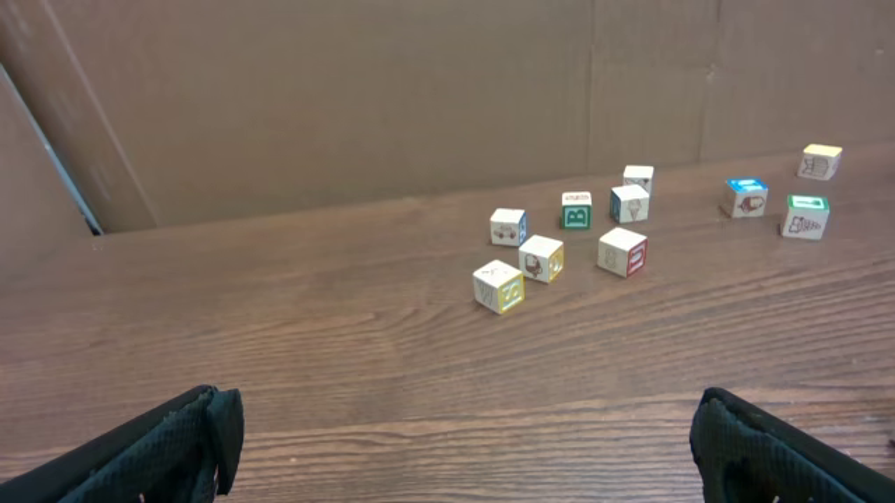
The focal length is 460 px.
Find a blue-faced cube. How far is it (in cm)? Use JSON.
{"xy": [744, 203], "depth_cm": 45.6}
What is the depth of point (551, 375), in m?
0.317
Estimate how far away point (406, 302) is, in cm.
41.3
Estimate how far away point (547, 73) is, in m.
0.547
